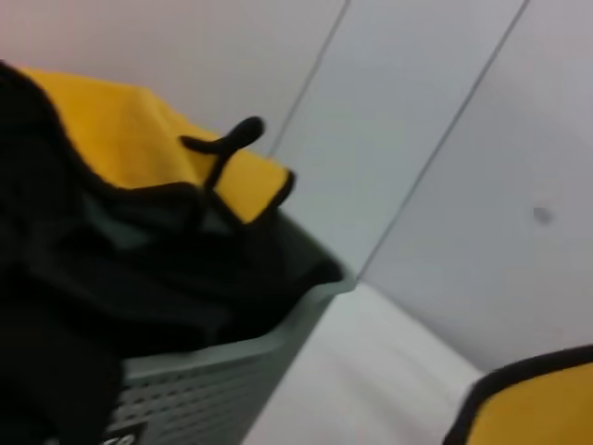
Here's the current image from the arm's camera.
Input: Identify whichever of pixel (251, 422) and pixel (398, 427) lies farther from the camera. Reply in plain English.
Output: That's pixel (398, 427).
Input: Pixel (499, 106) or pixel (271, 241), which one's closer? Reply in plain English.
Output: That's pixel (271, 241).
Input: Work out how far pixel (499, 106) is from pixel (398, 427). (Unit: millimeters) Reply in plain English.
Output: Somewhere around 524 mm.
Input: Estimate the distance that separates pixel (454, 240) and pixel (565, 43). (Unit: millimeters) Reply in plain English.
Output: My estimate is 330 mm.
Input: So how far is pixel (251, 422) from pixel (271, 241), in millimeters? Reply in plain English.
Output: About 119 mm.
